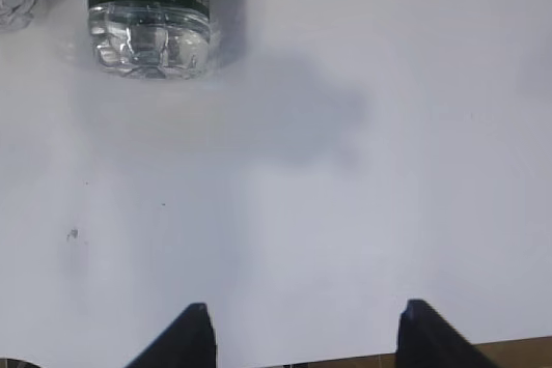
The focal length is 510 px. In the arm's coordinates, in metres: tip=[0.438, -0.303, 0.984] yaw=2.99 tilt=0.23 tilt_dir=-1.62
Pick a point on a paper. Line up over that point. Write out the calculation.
Paper: pixel (0, 1)
Where the gripper would land: (305, 191)
Gap right in the image ≈ -0.156 m
Gap up in the image ≈ 0.104 m
Image right, in the arm's axes = (cos(yaw), sin(yaw)) = (cos(2.99), sin(2.99)) = (-0.989, 0.151)
Image up, in the arm's axes = (-sin(yaw), cos(yaw)) = (-0.151, -0.989)
Move = gap right × image right + gap up × image up = -0.156 × (-0.989, 0.151) + 0.104 × (-0.151, -0.989) = (0.139, -0.126) m
Goal = tip + move = (0.438, -0.303) + (0.139, -0.126) = (0.577, -0.429) m
Length of the move = √(0.139² + (-0.126)²) = 0.188 m
Lined up to begin with (within 0.02 m)? 0.188 ≥ 0.02, so no
